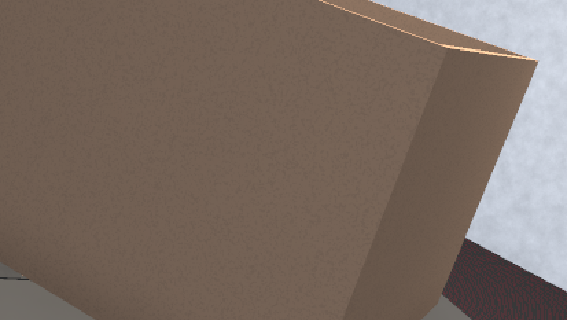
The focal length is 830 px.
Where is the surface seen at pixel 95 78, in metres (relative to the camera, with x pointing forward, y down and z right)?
(0.477, -0.047, -0.109)

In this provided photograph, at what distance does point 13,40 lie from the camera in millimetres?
500

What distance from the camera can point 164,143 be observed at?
1.512 feet

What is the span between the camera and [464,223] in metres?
0.664

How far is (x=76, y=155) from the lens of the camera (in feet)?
1.599

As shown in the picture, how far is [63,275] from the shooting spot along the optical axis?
49.9 cm

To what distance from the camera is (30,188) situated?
504 mm

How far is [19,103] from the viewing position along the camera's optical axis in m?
0.502

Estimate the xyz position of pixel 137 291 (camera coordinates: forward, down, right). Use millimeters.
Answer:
(477, 76, -84)

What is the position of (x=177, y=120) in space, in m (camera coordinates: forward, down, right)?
(0.456, -0.022, -0.058)

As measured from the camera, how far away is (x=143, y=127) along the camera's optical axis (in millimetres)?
466

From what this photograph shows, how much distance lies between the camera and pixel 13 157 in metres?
0.508
